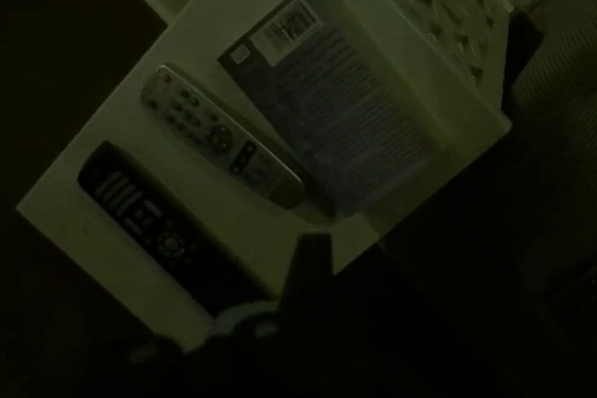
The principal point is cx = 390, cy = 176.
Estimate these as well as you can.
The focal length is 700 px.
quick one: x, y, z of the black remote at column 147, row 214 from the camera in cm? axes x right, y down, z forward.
-21.7, 3.4, 62.5

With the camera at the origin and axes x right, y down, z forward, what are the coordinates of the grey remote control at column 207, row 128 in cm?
-15.5, -4.0, 59.0

